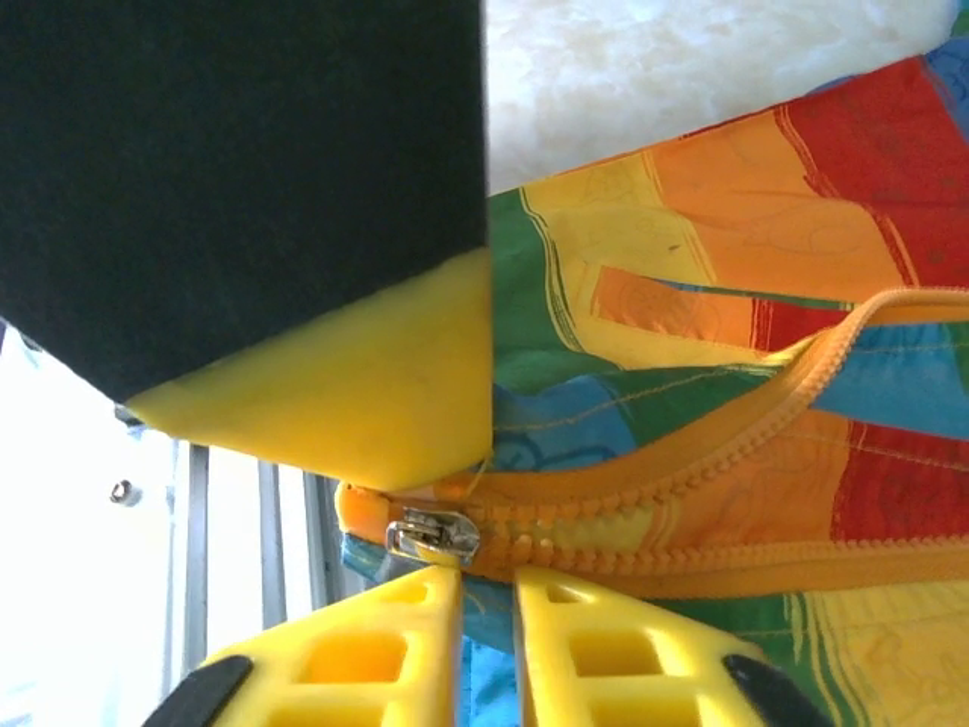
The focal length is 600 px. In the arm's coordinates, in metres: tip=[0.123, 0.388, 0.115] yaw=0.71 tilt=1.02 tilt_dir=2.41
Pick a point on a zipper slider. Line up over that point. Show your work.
Zipper slider: at (432, 536)
Going straight down, the gripper lands at: (488, 595)
Error right in the picture ≈ -0.007 m
Error up in the picture ≈ 0.006 m
Picture right, in the arm's axes = (cos(yaw), sin(yaw)) = (cos(0.71), sin(0.71)) = (0.758, 0.652)
Picture up, in the arm's axes = (-sin(yaw), cos(yaw)) = (-0.652, 0.758)
Move = error right · picture right + error up · picture up = -0.007 · (0.758, 0.652) + 0.006 · (-0.652, 0.758) = (-0.009, 0.000) m
Goal = tip + move = (0.123, 0.388) + (-0.009, 0.000) = (0.114, 0.388) m
Length of the move = √((-0.009)² + 0.000²) = 0.009 m
Lined up before moving (within 0.02 m)? 0.009 < 0.02, so yes
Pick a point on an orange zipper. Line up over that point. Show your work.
Orange zipper: at (682, 565)
Going straight down, the gripper lands at: (488, 595)
Error right in the picture ≈ 0.031 m
Error up in the picture ≈ 0.007 m
Picture right, in the arm's axes = (cos(yaw), sin(yaw)) = (cos(0.71), sin(0.71)) = (0.758, 0.652)
Picture up, in the arm's axes = (-sin(yaw), cos(yaw)) = (-0.652, 0.758)
Move = error right · picture right + error up · picture up = 0.031 · (0.758, 0.652) + 0.007 · (-0.652, 0.758) = (0.019, 0.026) m
Goal = tip + move = (0.123, 0.388) + (0.019, 0.026) = (0.142, 0.414) m
Length of the move = √(0.019² + 0.026²) = 0.032 m
Lined up before moving (within 0.02 m)? 0.032 ≥ 0.02, so no
